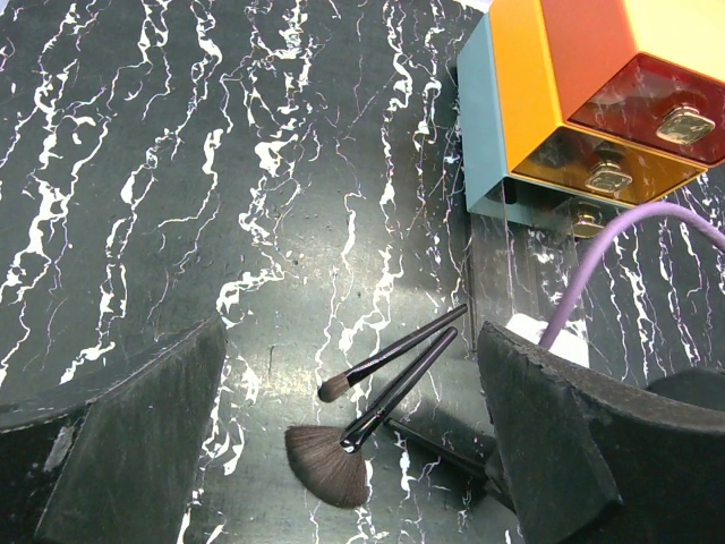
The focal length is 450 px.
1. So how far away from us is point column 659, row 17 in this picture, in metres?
around 0.310m
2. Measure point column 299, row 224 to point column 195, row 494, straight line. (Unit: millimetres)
around 234mm
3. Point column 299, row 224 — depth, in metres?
around 0.413m
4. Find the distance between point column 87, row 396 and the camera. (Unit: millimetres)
around 82mm
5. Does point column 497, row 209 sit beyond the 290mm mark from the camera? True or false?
true
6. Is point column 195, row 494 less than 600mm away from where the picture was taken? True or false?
true
